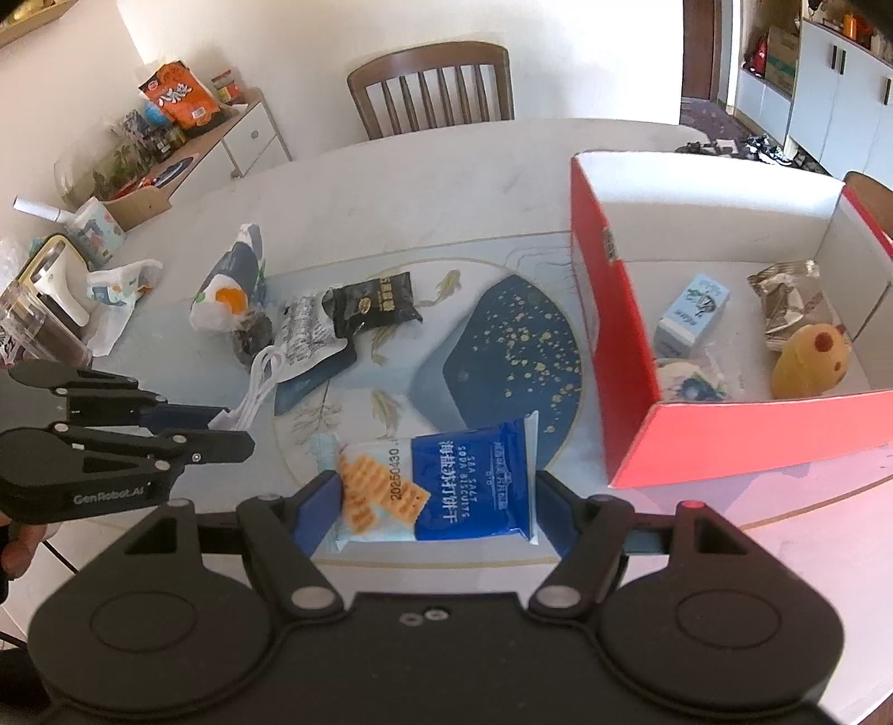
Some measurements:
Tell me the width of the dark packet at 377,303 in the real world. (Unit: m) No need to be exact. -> About 0.04 m
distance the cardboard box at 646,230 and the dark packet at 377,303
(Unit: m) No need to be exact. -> About 0.23 m
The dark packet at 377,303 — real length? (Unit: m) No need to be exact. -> About 0.07 m
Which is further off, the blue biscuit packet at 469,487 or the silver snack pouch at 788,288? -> The silver snack pouch
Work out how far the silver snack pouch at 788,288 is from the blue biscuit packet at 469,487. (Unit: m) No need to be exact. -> About 0.30 m
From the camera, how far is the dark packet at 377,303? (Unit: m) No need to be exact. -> About 0.33 m
